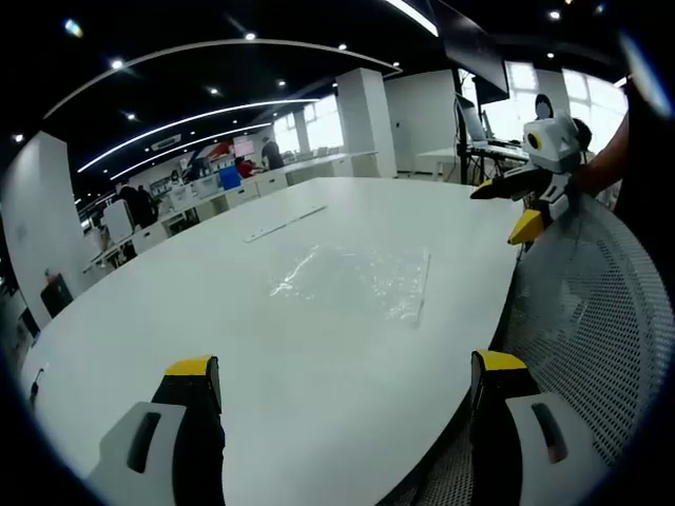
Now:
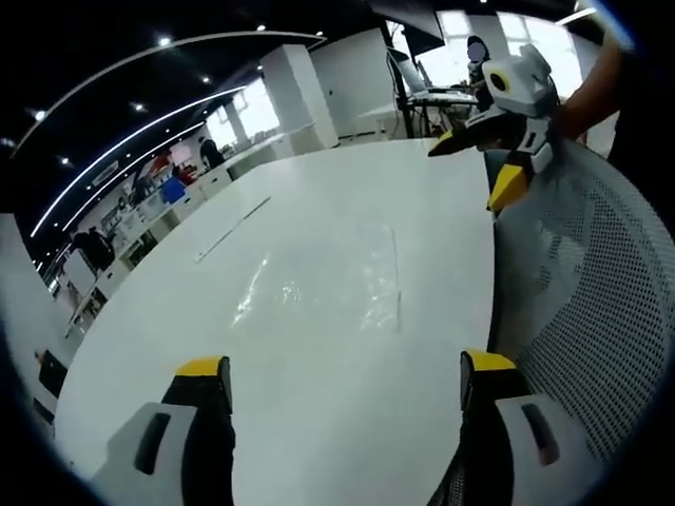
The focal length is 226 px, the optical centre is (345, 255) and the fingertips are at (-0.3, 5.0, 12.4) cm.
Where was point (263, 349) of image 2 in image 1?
[284, 328]
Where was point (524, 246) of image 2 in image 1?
[535, 278]
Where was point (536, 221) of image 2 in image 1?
[548, 260]
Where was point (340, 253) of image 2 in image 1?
[376, 265]
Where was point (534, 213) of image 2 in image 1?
[548, 253]
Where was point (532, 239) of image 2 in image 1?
[542, 274]
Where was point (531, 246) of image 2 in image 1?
[540, 279]
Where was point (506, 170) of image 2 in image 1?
[527, 213]
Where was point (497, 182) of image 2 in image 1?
[518, 222]
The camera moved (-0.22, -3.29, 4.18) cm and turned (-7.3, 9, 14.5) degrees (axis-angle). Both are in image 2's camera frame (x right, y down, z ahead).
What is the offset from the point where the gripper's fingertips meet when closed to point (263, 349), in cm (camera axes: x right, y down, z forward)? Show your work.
Same point in image 1: (284, 328)
Lens distortion: too large to triangulate
Depth ≈ 23.7 cm
Right of the camera ≈ -9.8 cm
Down from the camera ≈ 11.1 cm
From the fingertips = (right, down, depth) - fingertips = (-9.8, 11.1, 23.7) - (-0.3, 5.0, 12.4) = (-9.5, 6.1, 11.3) cm
Is that point where the fingertips would close? no
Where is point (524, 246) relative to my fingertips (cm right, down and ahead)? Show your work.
Same point in image 1: (535, 278)
Lens distortion: too large to triangulate
Depth ≈ 20.4 cm
Right of the camera ≈ 21.1 cm
Down from the camera ≈ -1.1 cm
From the fingertips = (right, down, depth) - fingertips = (21.1, -1.1, 20.4) - (-0.3, 5.0, 12.4) = (21.4, -6.1, 8.0) cm
Is that point where the fingertips would close? no
